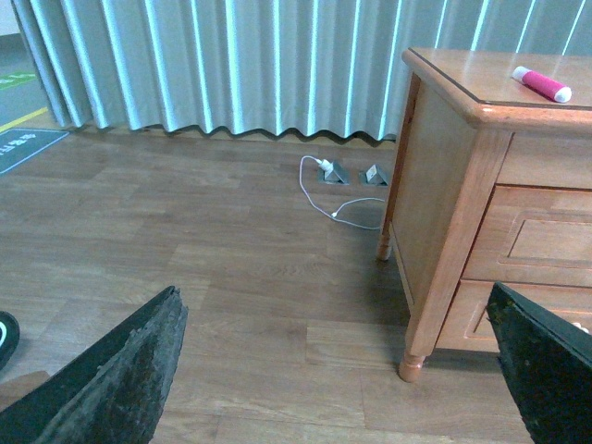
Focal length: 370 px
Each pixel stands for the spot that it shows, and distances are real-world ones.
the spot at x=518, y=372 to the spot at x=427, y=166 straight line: 55.0 cm
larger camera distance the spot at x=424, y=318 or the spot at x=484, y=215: the spot at x=424, y=318
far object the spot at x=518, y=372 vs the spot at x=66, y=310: the spot at x=66, y=310
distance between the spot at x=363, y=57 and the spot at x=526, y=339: 158.8 cm
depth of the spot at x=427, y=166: 59.6 cm
